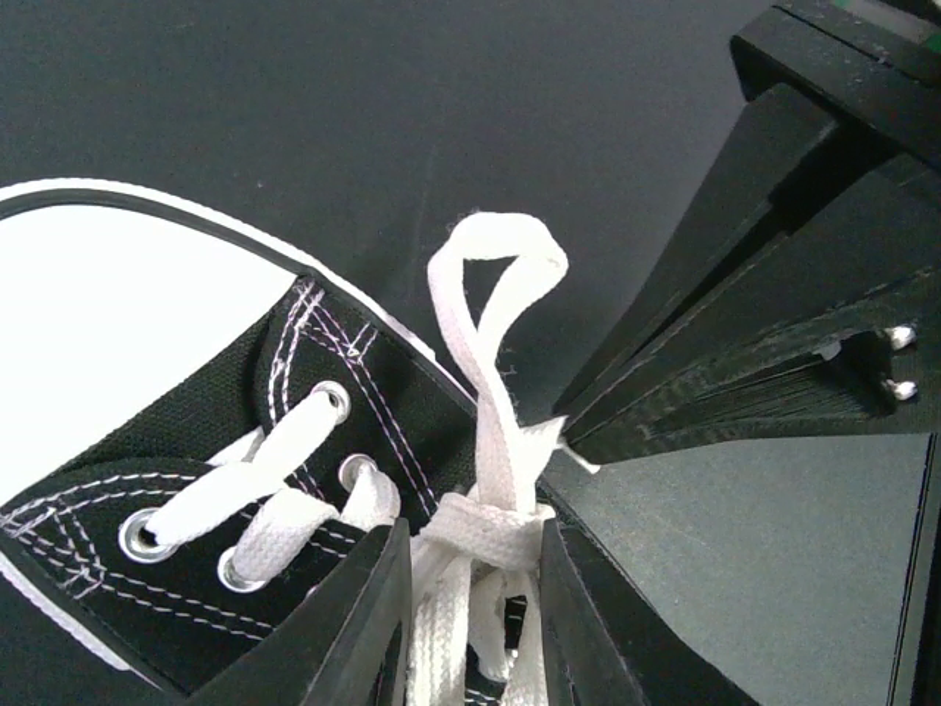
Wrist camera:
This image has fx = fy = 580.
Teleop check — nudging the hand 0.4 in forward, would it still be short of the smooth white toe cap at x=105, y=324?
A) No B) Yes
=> B
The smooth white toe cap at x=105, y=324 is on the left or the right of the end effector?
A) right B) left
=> B
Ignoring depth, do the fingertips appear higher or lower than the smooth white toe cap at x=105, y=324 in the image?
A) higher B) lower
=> B
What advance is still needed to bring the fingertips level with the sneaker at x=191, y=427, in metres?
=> 0.018 m
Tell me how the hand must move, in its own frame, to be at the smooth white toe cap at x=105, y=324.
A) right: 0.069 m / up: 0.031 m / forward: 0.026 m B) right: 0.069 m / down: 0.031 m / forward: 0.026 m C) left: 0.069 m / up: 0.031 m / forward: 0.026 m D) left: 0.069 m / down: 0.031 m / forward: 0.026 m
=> C
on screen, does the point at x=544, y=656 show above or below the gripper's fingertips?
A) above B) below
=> B
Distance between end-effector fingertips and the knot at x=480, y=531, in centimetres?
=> 0.5 cm
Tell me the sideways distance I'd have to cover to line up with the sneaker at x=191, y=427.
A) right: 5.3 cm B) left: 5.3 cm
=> B
